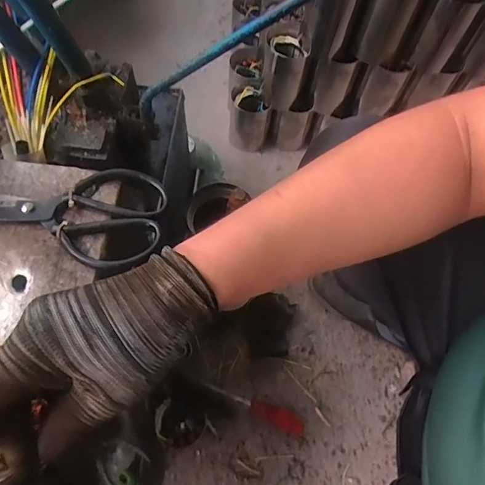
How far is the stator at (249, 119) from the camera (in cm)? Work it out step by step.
Edge pixels: (245, 88), (241, 150)
Physical size across the line of sight ≈ 14.0 cm
Size in pixels = sqrt((245 - 241)^2 + (150 - 88)^2) = 62 px
Focal length ≈ 420 px
Depth = focal length * physical size / size in pixels = 420 * 14.0 / 62 = 94.8 cm
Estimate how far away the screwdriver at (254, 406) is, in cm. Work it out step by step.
Edge pixels: (193, 380), (303, 434)
Physical size across the line of sight ≈ 21.2 cm
Size in pixels = sqrt((303 - 193)^2 + (434 - 380)^2) = 123 px
Depth = focal length * physical size / size in pixels = 420 * 21.2 / 123 = 72.4 cm
